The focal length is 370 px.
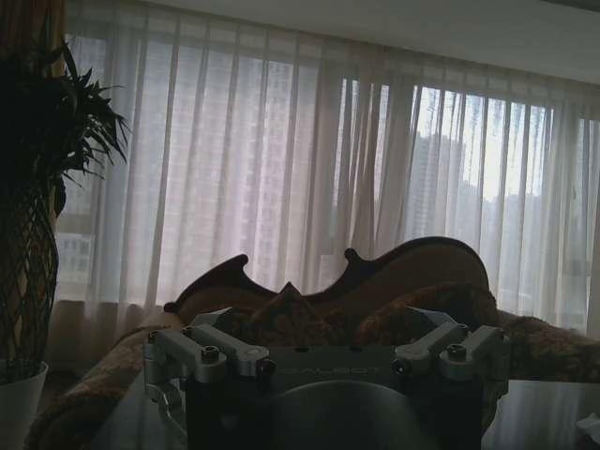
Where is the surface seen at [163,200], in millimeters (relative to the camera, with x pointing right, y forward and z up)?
(-851, 2274, 175)

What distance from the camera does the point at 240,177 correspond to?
7.718 ft

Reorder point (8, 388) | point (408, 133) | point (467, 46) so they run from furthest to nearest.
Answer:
1. point (408, 133)
2. point (467, 46)
3. point (8, 388)

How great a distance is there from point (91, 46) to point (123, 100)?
0.371m

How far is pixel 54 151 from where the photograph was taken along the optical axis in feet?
4.918

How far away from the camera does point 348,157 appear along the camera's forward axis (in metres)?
2.467

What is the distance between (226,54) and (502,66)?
182.9 centimetres

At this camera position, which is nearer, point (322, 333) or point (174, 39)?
point (322, 333)

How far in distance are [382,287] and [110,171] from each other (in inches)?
68.46

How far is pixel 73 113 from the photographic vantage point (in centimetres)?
137.7

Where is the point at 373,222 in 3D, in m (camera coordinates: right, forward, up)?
(0.489, 2.480, 0.039)

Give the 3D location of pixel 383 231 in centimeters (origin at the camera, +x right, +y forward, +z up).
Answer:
(57.0, 253.1, -1.8)

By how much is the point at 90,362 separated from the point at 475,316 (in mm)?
2190

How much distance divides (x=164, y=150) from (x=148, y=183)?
226mm

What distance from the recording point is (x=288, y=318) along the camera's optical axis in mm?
1485

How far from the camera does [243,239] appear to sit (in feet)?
7.734

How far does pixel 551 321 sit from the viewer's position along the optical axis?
2.696m

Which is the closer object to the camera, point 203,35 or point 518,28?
point 518,28

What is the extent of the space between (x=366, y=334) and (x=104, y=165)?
181.1 cm

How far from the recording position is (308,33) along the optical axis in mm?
2383

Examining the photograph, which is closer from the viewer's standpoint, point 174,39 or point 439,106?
point 174,39

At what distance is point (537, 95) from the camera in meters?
2.703

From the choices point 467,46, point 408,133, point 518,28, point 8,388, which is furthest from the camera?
point 408,133
